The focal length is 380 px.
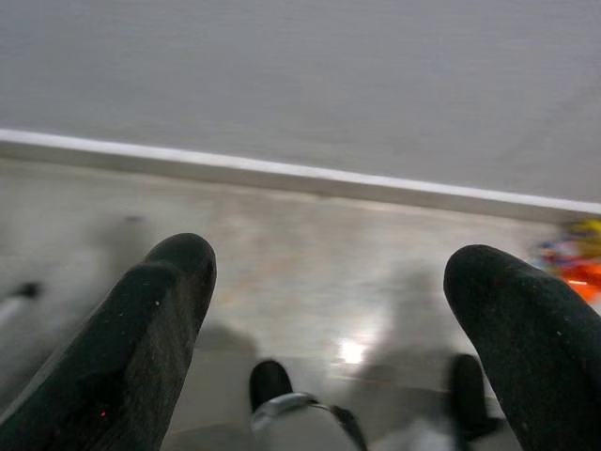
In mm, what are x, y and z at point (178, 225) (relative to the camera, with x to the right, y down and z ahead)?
(-229, 1, 694)

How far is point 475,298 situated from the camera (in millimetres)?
89

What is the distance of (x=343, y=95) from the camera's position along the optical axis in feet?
1.412

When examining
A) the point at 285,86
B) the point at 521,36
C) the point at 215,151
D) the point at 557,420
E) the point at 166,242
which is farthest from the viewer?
the point at 215,151

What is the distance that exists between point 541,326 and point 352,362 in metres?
0.631

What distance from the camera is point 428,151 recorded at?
540 millimetres

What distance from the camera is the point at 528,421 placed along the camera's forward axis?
72mm

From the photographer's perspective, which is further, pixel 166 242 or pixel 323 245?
pixel 323 245

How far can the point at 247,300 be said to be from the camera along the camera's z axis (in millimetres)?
664

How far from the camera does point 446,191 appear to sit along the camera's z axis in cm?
65.7

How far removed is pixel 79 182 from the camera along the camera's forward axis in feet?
2.487

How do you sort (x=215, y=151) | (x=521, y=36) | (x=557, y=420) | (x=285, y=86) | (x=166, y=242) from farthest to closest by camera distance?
1. (x=215, y=151)
2. (x=285, y=86)
3. (x=521, y=36)
4. (x=166, y=242)
5. (x=557, y=420)

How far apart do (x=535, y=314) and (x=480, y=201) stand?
2.188ft

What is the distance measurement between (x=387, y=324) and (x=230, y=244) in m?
0.313

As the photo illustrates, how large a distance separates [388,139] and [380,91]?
10.9 centimetres

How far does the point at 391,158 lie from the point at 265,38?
279 mm

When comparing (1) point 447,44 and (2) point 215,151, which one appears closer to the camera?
(1) point 447,44

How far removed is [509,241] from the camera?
2.429 feet

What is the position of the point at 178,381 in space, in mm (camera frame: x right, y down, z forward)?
(-26, 33, 79)

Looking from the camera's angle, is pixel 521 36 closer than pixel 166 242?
No

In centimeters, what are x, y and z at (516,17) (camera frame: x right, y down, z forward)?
(17.1, -16.7, 30.8)

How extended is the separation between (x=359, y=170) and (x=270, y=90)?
0.776ft

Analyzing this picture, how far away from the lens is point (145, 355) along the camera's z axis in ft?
0.201
